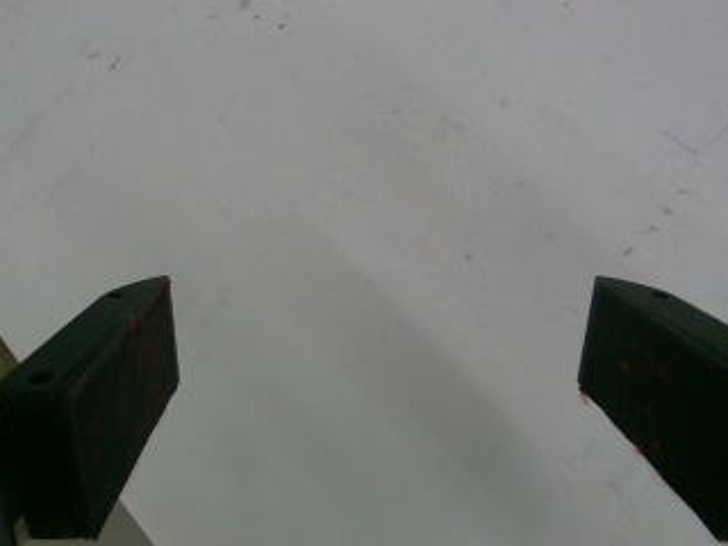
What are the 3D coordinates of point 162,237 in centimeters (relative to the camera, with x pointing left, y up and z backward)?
(9.3, 1.6, -22.3)

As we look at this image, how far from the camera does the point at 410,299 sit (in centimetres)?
20.8

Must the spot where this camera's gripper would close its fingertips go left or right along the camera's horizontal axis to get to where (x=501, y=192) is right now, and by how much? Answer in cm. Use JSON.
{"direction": "right", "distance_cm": 5.6}

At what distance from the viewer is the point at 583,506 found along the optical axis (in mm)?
186

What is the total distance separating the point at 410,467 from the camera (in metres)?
0.195

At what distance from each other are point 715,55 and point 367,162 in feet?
0.484

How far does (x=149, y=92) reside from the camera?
0.235m

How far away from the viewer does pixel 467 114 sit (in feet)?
0.718

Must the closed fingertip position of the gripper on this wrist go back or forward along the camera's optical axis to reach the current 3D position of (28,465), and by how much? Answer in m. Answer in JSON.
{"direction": "back", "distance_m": 0.050}

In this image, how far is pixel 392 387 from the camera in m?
0.202

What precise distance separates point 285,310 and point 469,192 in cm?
9.3

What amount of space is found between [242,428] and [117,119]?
160 millimetres

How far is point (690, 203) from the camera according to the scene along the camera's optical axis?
19.9 cm

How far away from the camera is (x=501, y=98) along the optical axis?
0.218m

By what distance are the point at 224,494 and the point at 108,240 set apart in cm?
12.7

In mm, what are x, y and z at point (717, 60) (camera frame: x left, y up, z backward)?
(-143, 87, -210)

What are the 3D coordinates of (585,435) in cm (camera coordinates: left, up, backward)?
(-8.3, -6.1, -19.2)

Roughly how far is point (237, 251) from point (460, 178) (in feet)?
0.336

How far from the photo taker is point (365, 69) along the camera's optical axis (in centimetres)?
22.7

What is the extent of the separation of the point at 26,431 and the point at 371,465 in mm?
154

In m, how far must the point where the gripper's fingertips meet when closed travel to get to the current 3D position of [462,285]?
0.102

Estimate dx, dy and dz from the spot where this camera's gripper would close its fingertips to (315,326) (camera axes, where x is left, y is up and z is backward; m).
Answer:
(0.022, -0.016, -0.097)
